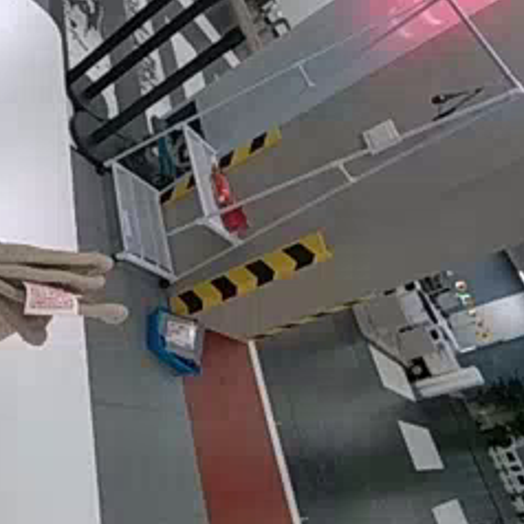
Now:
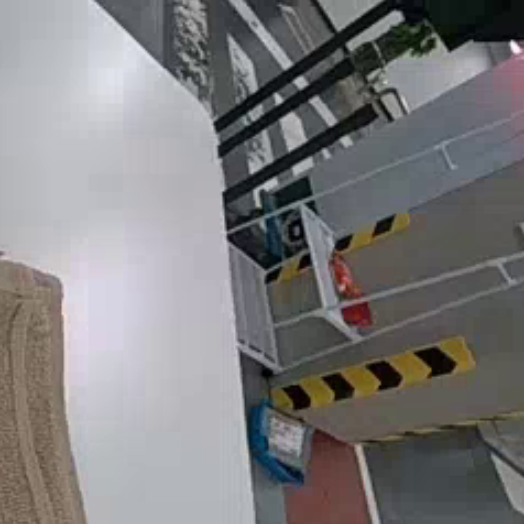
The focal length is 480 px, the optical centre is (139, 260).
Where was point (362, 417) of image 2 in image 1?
[246, 312]
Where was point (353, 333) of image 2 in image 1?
[233, 238]
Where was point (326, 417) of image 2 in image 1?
[217, 316]
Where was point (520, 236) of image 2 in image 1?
[362, 142]
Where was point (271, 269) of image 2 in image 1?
[165, 190]
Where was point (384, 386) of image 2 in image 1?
[260, 282]
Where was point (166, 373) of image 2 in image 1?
[4, 209]
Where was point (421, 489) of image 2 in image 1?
[306, 375]
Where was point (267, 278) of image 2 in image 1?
[161, 199]
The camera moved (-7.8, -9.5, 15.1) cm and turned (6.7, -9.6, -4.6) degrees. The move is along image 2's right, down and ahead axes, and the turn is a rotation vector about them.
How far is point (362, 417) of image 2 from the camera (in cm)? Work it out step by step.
Same point in image 1: (246, 312)
Lens distortion: small
Corrected for the turn = (246, 312) rotated by (-6.7, 9.6, 4.6) degrees = (331, 387)
Parallax in x = 331 - 362 = -31 px
Pixels from centre = 331 - 139 = 192 px
Depth = (focal length * move right - pixels from centre * move ahead) / parallax = (480 * (-7.8) - 192 * 15.1) / (-31) = (-3744 - 2899.2) / (-31) = -6643.2 / (-31) = 214.3 cm
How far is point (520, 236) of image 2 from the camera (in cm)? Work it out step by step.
Same point in image 1: (362, 142)
Lens distortion: too large to triangulate
Depth by eye: about 170.7 cm
